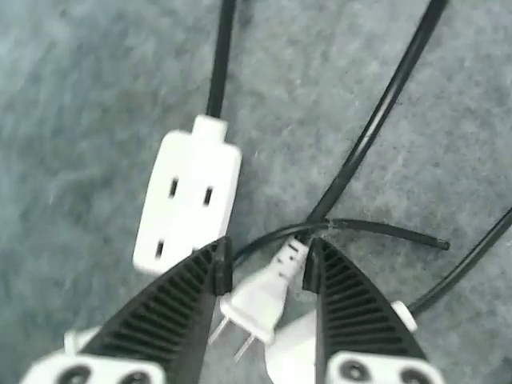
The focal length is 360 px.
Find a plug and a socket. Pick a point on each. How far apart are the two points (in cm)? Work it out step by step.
Plug: pixel (257, 302), depth ≈ 13.7 cm
Socket: pixel (187, 205), depth ≈ 12.5 cm
Difference in the image plane ≈ 4.4 cm
Depth difference = 13.7 - 12.5 = 1.2 cm
Total distance = sqrt(difference in the image plane^2 + depth difference^2) = sqrt(4.4^2 + 1.2^2) = 4.6 cm
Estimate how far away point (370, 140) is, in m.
0.13
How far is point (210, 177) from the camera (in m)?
0.12
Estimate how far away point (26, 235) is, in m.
0.14
